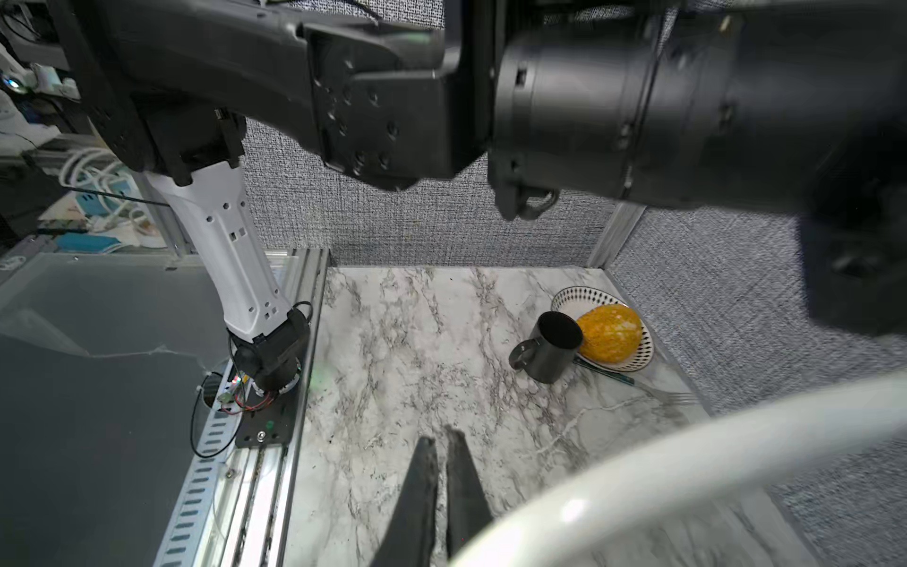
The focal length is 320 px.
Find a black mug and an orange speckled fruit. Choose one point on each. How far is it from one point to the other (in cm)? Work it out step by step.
Black mug: at (543, 355), depth ≈ 54.1 cm
Orange speckled fruit: at (612, 325), depth ≈ 60.2 cm
Difference across the image ≈ 15.6 cm
Depth difference = 60.2 − 54.1 = 6.1 cm
Distance = √(difference across the image² + depth difference²) = √(15.6² + 6.1²) = 16.8 cm
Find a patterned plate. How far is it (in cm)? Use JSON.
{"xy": [574, 300], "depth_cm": 72.4}
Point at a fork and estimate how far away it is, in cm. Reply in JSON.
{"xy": [672, 398], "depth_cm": 59.7}
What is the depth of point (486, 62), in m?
0.111
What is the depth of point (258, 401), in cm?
47.0
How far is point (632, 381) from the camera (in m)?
0.607
